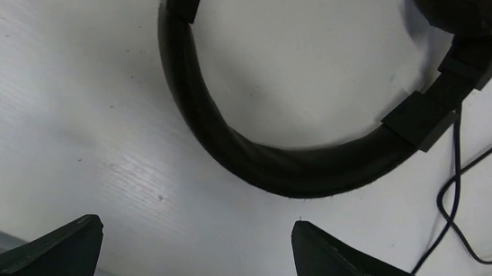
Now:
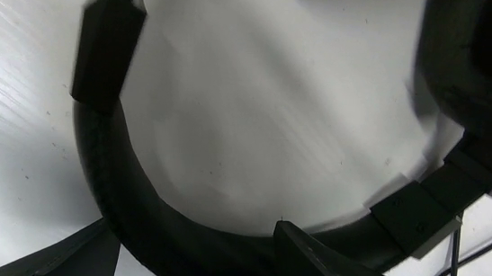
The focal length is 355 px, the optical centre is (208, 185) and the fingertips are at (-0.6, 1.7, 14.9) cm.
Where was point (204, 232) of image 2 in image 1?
[259, 148]
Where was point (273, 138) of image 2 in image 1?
[297, 66]
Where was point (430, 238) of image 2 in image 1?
[433, 129]
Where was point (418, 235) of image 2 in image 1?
[423, 130]
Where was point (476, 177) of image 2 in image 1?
[466, 76]
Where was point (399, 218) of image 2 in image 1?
[406, 121]
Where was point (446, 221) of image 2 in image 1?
[445, 114]
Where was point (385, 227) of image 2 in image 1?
[395, 131]
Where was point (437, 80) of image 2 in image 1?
out of view
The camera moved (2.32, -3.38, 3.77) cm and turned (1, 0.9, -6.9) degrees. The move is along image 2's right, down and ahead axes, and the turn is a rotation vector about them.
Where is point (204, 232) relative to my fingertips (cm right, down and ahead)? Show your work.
Match in image 1: (259, 148)
Lens distortion: small
Without the rotation = (259, 148) rotated by (-1, -0.9, 6.9) degrees = (257, 160)
Parallax in y = 160 - 232 = -72 px
Pixels from centre = 160 - 185 = -25 px
Depth = (focal length * move down - pixels from centre * move ahead) / parallax = (355 * (-3.38) - (-25) * 3.77) / (-72) = (-1199.9 - (-94.25)) / (-72) = -1105.65 / (-72) = 15.4 cm
Right of the camera = (x - centre x) * depth / focal length = (204 - 208) * 15.4 / 355 = -0.2 cm
Down from the camera = (y - centre y) * depth / focal length = (232 - 185) * 15.4 / 355 = 2.0 cm
Offset = (right, down, depth) - fingertips = (-0.2, 2.0, 15.4) - (-0.6, 1.7, 14.9) = (0.4, 0.3, 0.5) cm
Would closing now pinch that exact spot? yes
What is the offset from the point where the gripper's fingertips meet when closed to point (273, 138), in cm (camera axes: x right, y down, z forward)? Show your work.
Match in image 1: (297, 66)
Lens distortion: small
Without the rotation = (297, 66) rotated by (-1, -0.9, 6.9) degrees = (304, 84)
Parallax in y = 84 - 138 = -54 px
Pixels from centre = 84 - 185 = -101 px
Depth = (focal length * move down - pixels from centre * move ahead) / parallax = (355 * (-3.38) - (-101) * 3.77) / (-54) = (-1199.9 - (-380.77)) / (-54) = -819.13 / (-54) = 15.2 cm
Right of the camera = (x - centre x) * depth / focal length = (273 - 208) * 15.2 / 355 = 2.8 cm
Down from the camera = (y - centre y) * depth / focal length = (138 - 185) * 15.2 / 355 = -2.0 cm
Offset = (right, down, depth) - fingertips = (2.8, -2.0, 15.2) - (-0.6, 1.7, 14.9) = (3.4, -3.7, 0.3) cm
Would closing now pinch that exact spot? no
